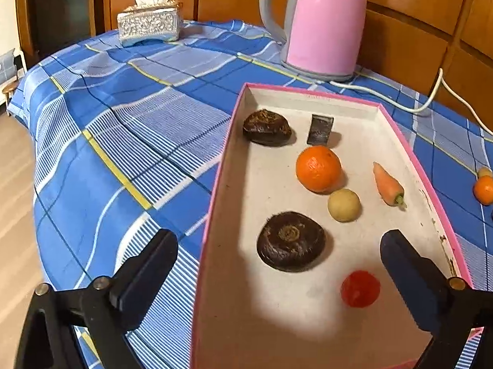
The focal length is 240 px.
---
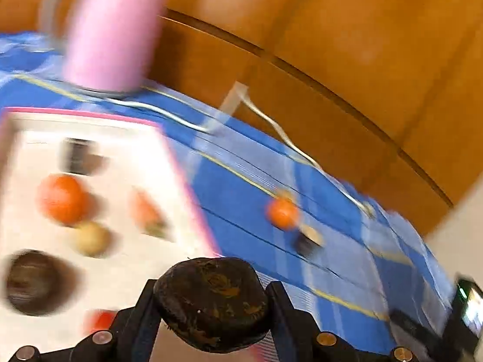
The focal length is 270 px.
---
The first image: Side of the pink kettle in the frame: right.
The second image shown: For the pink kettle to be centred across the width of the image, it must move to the right.
